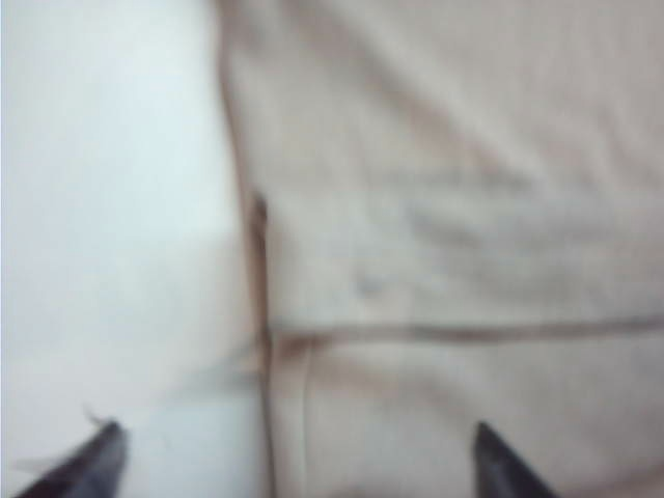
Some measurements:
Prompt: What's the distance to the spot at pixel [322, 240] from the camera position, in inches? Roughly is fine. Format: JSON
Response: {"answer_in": 6}

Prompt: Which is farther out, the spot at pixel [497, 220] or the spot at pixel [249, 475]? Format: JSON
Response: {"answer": "spot at pixel [497, 220]"}

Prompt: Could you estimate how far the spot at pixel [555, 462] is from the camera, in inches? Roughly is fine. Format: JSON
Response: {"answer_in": 7}

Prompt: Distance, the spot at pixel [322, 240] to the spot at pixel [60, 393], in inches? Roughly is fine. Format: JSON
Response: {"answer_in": 3}

